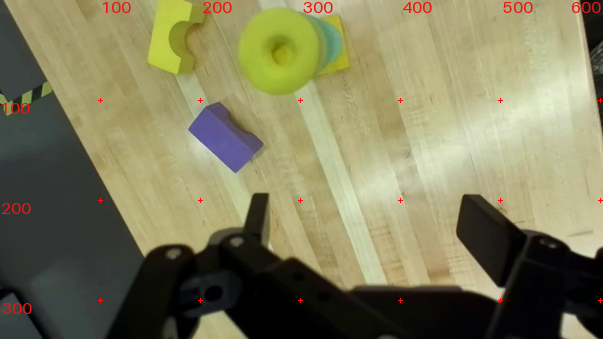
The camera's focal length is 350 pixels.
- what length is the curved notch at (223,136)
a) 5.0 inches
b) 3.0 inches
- b) 3.0 inches
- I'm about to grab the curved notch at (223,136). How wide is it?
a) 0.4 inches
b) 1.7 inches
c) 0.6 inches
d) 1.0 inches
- b) 1.7 inches
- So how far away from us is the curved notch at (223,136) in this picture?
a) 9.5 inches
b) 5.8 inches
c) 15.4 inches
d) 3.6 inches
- c) 15.4 inches
